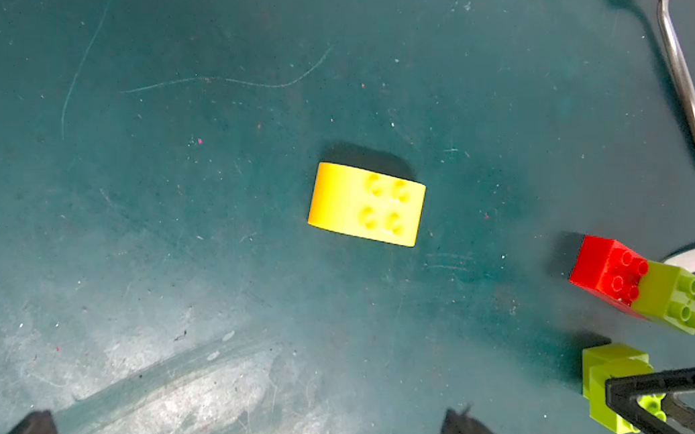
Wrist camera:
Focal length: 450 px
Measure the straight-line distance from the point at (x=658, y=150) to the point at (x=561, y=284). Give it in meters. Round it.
0.12 metres
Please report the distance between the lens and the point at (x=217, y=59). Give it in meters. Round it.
0.21 metres
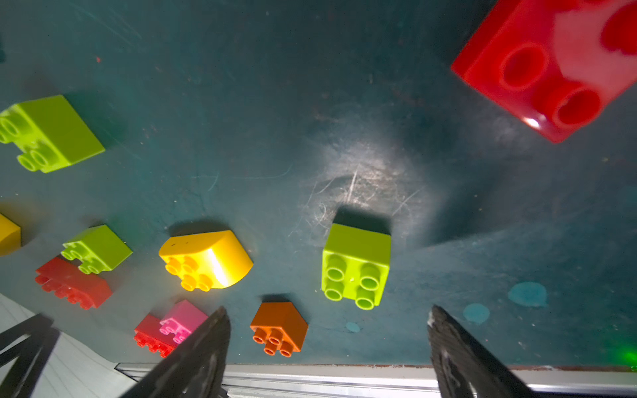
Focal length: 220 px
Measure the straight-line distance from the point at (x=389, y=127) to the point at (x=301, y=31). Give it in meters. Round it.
0.04 metres
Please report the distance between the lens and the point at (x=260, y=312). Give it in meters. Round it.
0.17 metres
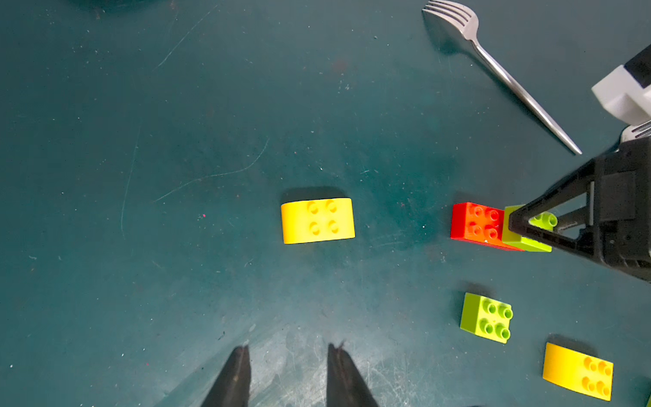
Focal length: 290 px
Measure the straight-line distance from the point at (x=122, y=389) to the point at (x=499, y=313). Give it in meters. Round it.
0.31 metres
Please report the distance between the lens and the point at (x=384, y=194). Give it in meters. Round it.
0.28 metres
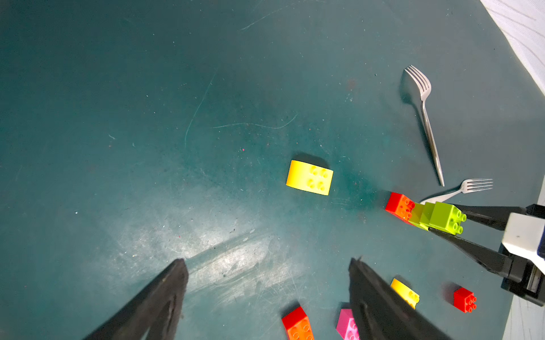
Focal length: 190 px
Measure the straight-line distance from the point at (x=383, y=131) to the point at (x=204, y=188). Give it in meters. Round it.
0.28 metres
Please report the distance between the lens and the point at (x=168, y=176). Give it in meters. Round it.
0.20 metres
